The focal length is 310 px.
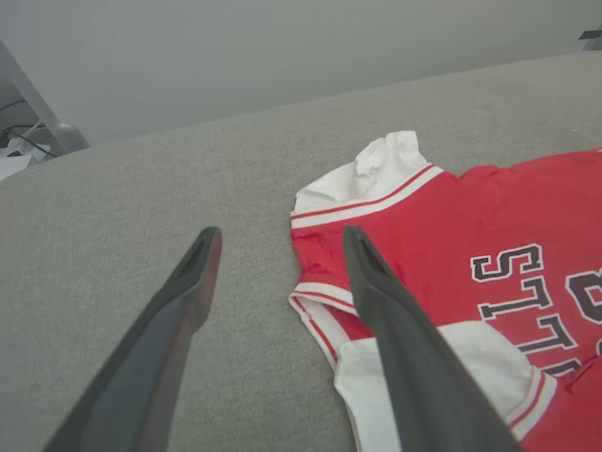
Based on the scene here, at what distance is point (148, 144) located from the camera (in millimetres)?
362

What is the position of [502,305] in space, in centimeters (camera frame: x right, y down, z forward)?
(16.3, 6.4, 26.3)

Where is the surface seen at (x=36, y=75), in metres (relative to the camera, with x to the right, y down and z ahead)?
(-0.450, -0.257, 0.456)

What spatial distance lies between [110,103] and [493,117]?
626 millimetres

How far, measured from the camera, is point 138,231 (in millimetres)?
285

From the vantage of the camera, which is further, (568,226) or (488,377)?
(568,226)

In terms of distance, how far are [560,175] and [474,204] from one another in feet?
0.379

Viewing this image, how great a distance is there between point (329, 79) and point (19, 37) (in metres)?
0.539

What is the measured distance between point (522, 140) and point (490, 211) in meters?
0.135

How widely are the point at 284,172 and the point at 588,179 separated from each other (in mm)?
318

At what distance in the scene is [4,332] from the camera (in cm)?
23.5

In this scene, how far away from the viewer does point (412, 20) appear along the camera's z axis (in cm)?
56.2

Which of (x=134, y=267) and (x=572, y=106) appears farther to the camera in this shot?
(x=572, y=106)

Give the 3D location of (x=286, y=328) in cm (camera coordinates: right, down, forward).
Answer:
(-1.2, 8.1, 24.5)

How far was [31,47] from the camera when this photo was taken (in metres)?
0.417

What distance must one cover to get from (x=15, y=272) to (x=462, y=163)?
1.543 feet

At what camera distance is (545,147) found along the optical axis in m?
0.365

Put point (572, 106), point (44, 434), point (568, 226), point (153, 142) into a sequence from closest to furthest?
point (44, 434)
point (568, 226)
point (153, 142)
point (572, 106)

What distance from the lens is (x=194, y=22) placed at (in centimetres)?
46.3

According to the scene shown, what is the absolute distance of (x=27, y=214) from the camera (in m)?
0.301

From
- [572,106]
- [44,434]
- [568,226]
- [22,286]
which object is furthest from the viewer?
[572,106]

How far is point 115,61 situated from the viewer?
47.6cm

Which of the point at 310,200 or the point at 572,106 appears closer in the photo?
the point at 310,200
